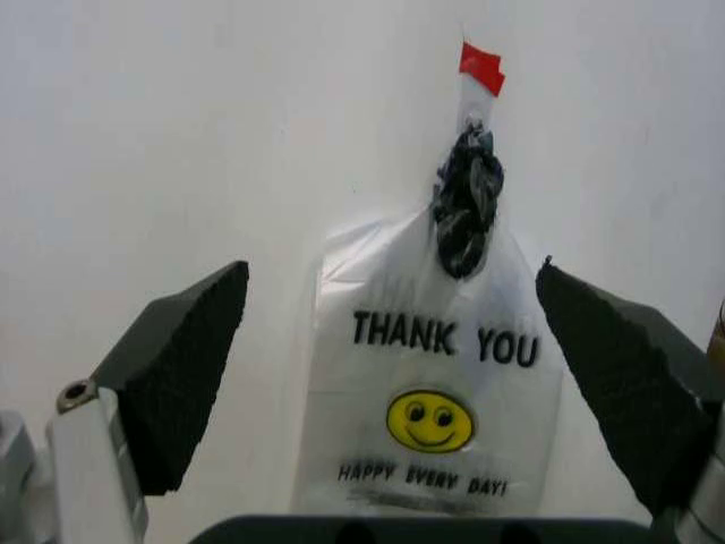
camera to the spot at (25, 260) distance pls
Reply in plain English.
Approximately 34.8 centimetres.

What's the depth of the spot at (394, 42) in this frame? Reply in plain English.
Its depth is about 39.5 centimetres.

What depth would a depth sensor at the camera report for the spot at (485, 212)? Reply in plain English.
It's roughly 40.3 centimetres from the lens.

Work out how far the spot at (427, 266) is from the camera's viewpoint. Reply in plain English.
Around 42.9 centimetres.

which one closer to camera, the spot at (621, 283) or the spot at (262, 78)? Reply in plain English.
The spot at (262, 78) is closer to the camera.

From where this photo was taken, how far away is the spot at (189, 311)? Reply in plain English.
I'd say 9.3 centimetres.

